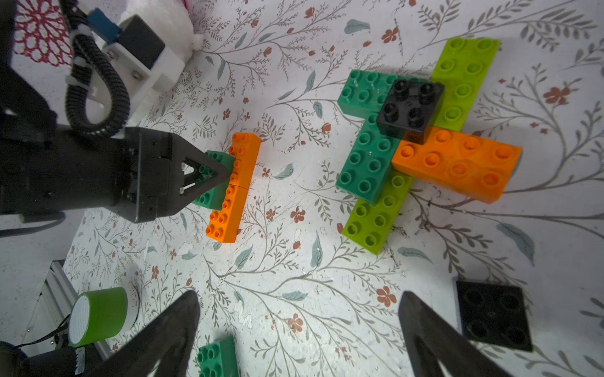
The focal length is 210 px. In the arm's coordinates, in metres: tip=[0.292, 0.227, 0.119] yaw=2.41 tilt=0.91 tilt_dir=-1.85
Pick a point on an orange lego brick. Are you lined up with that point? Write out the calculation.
Orange lego brick: pixel (468, 164)
Where the gripper would land if lowered straight down: (361, 283)
Offset right in the picture ≈ 0.084 m
Offset up in the picture ≈ 0.073 m
Picture right, in the arm's axes = (cos(yaw), sin(yaw)) = (cos(2.41), sin(2.41)) = (-0.744, 0.668)
Picture up, in the arm's axes = (-sin(yaw), cos(yaw)) = (-0.668, -0.744)
Move = offset right · picture right + offset up · picture up = 0.084 · (-0.744, 0.668) + 0.073 · (-0.668, -0.744) = (-0.111, 0.002) m
Goal = tip + move = (0.292, 0.227) + (-0.111, 0.002) = (0.181, 0.229) m
Length of the move = √((-0.111)² + 0.002²) = 0.111 m
Lined up (within 0.02 m)? 0.111 ≥ 0.02, so no
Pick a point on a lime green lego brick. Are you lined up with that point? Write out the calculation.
Lime green lego brick: pixel (466, 57)
Where the gripper would land if lowered straight down: (361, 283)
Offset right in the picture ≈ 0.096 m
Offset up in the picture ≈ 0.144 m
Picture right, in the arm's axes = (cos(yaw), sin(yaw)) = (cos(2.41), sin(2.41)) = (-0.744, 0.668)
Picture up, in the arm's axes = (-sin(yaw), cos(yaw)) = (-0.668, -0.744)
Move = offset right · picture right + offset up · picture up = 0.096 · (-0.744, 0.668) + 0.144 · (-0.668, -0.744) = (-0.168, -0.043) m
Goal = tip + move = (0.292, 0.227) + (-0.168, -0.043) = (0.124, 0.184) m
Length of the move = √((-0.168)² + (-0.043)²) = 0.173 m
Lined up (within 0.02 m)? 0.173 ≥ 0.02, so no
